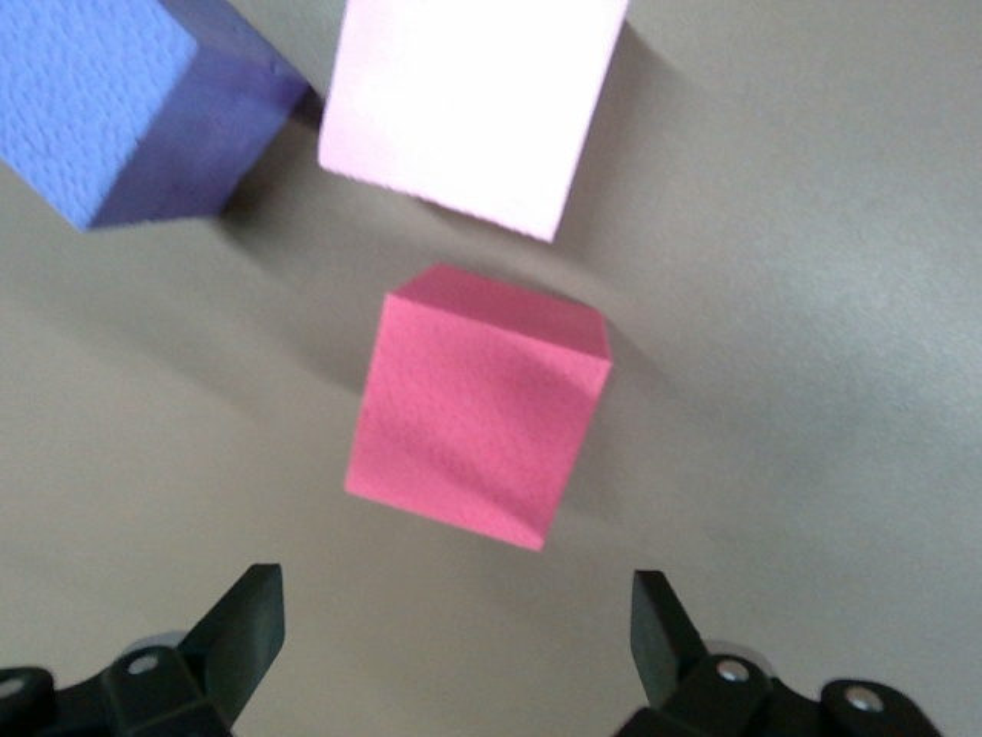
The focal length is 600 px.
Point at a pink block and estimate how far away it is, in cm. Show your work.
Position in the image: (468, 108)
Edge pixels: (337, 41), (590, 122)
Apparent size = sqrt((590 - 337)^2 + (122 - 41)^2) = 266 px
Actual size ≈ 6.0 cm
Distance from the camera = focal length * actual size / apparent size = 600 * 6.0 / 266 = 13.5 cm
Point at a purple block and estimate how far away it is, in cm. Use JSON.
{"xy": [131, 108], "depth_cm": 14.1}
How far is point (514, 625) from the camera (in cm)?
25.3
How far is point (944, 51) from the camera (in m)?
0.17
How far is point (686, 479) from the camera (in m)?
0.22
